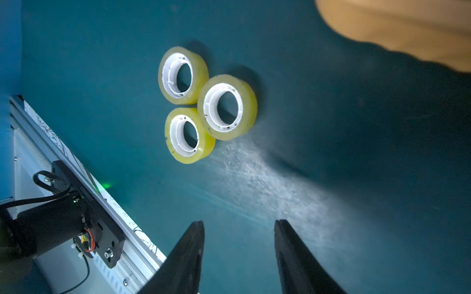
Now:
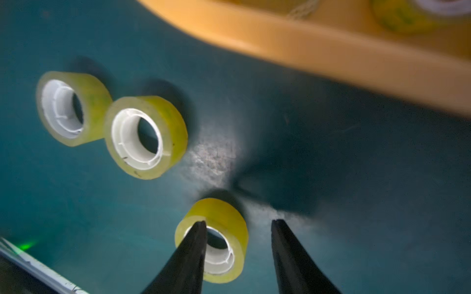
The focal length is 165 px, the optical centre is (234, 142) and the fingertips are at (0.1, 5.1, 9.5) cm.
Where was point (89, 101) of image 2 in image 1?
[197, 72]
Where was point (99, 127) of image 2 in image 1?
[197, 93]
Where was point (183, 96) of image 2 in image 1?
[260, 83]
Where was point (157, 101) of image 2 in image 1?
[243, 81]
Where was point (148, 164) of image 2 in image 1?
[220, 128]
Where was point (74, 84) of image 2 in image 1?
[190, 57]
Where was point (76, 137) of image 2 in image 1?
[180, 98]
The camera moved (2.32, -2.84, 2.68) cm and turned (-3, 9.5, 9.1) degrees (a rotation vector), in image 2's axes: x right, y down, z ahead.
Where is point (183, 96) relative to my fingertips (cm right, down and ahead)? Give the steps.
Match in image 1: (260, 83)
Lens distortion: small
Corrected for the turn = (260, 83) rotated by (3, -9.5, -9.1) degrees = (222, 72)
Disparity in x = 222 - 183 = 39 px
Pixels from centre = 222 - 234 = -12 px
Depth = (focal length × move right - pixels from centre × move ahead) / disparity = (165 × 2.32 - (-12) × 2.68) / 39 = (382.8 - (-32.16)) / 39 = 414.96 / 39 = 10.6 cm
Right of the camera ≈ -3.3 cm
Down from the camera ≈ -2.8 cm
Offset = (right, down, depth) - fingertips = (-3.3, -2.8, 10.6) - (0.1, 5.1, 9.5) = (-3.4, -7.9, 1.1) cm
Between the fingers? no
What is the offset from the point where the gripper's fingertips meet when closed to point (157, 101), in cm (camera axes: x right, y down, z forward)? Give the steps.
Match in image 1: (243, 81)
Lens distortion: small
Corrected for the turn = (243, 81) rotated by (3, -9.5, -9.1) degrees = (205, 72)
Disparity in x = 205 - 157 = 48 px
Pixels from centre = 205 - 234 = -29 px
Depth = (focal length × move right - pixels from centre × move ahead) / disparity = (165 × 2.32 - (-29) × 2.68) / 48 = (382.8 - (-77.72)) / 48 = 460.52 / 48 = 9.6 cm
Right of the camera ≈ -4.5 cm
Down from the camera ≈ -2.2 cm
Offset = (right, down, depth) - fingertips = (-4.5, -2.2, 9.6) - (0.1, 5.1, 9.5) = (-4.6, -7.3, 0.1) cm
Between the fingers? no
